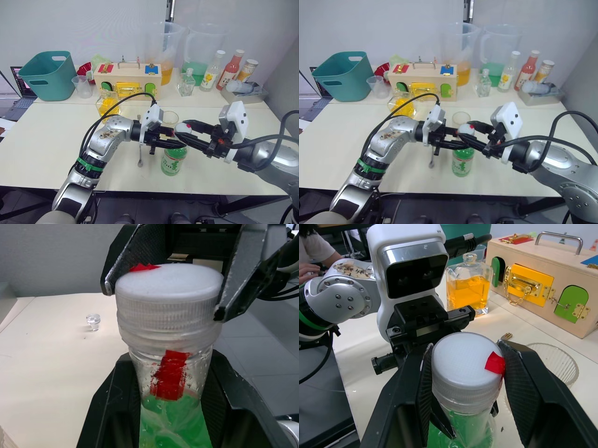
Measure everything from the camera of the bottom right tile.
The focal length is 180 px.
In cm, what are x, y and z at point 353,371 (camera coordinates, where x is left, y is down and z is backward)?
(16.5, 6.6, -31.8)

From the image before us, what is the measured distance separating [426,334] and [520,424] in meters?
0.094

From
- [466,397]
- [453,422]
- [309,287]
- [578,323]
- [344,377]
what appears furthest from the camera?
[578,323]

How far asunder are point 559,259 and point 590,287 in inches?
3.28

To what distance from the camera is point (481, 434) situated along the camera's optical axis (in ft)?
0.388

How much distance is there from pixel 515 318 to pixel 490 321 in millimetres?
62

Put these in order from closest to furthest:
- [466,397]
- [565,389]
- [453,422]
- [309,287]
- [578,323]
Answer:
[565,389] < [466,397] < [453,422] < [309,287] < [578,323]

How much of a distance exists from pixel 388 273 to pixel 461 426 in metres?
0.098

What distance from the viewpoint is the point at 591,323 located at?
0.349 m

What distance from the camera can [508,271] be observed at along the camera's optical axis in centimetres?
46.0

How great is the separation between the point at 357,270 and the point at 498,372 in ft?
0.608

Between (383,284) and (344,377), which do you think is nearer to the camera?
(383,284)

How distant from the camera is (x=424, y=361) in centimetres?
7.7

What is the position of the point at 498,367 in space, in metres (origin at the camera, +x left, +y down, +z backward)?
(-0.023, 0.015, -0.084)

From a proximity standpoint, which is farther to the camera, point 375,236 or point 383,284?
point 383,284

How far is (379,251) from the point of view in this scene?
4.03 inches

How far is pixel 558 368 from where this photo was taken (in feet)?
0.776

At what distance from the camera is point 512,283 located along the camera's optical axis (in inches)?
18.02

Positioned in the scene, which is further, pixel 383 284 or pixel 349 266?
pixel 349 266

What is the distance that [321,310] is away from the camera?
0.631 feet

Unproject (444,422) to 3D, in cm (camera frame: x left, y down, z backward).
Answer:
(0.2, 5.4, -11.1)

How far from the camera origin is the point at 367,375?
0.312 m

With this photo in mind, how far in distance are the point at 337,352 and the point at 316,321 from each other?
0.168 metres
